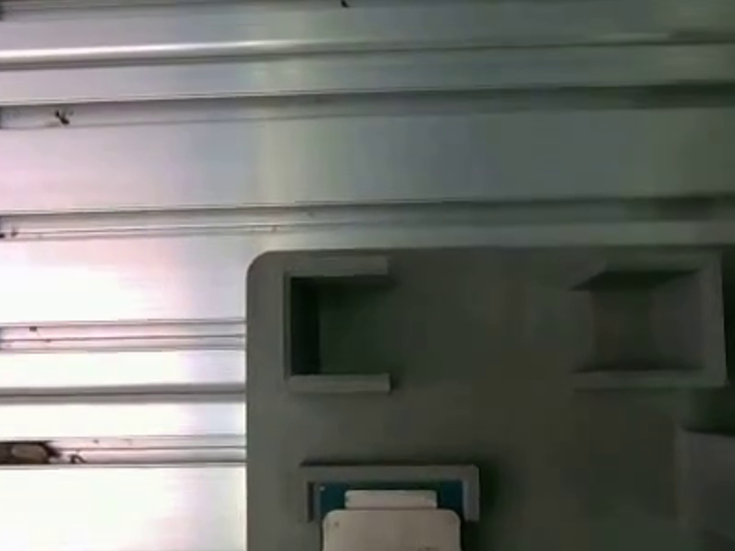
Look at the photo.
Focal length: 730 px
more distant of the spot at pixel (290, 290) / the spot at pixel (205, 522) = the spot at pixel (205, 522)
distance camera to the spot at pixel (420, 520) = 0.221 meters
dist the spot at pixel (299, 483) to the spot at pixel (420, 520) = 0.039 meters
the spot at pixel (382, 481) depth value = 0.225 meters
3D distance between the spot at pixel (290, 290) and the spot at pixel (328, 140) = 0.072 meters
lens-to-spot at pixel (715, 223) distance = 0.254 meters
